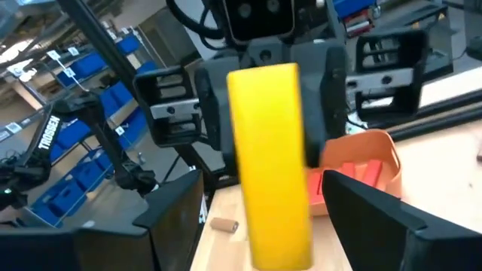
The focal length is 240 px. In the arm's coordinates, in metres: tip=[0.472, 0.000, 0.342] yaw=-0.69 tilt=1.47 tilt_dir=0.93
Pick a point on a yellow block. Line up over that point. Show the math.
Yellow block: at (265, 98)
Where the gripper would land: (266, 178)
Offset right in the image ≈ 0.017 m
Offset up in the image ≈ -0.008 m (as if seen from straight overhead; perspective puts the point's pixel above the landing spot)
Image right, in the arm's axes = (cos(yaw), sin(yaw)) = (cos(-0.69), sin(-0.69)) = (0.771, -0.637)
Image up, in the arm's axes = (-sin(yaw), cos(yaw)) = (0.637, 0.771)
Move = offset right × image right + offset up × image up = 0.017 × (0.771, -0.637) + (-0.008) × (0.637, 0.771) = (0.008, -0.017) m
Goal = tip + move = (0.472, 0.000) + (0.008, -0.017) = (0.480, -0.017) m
Distance to move = √(0.008² + (-0.017)²) = 0.019 m
Lined up already (within 0.02 m)? 0.019 < 0.02, so yes
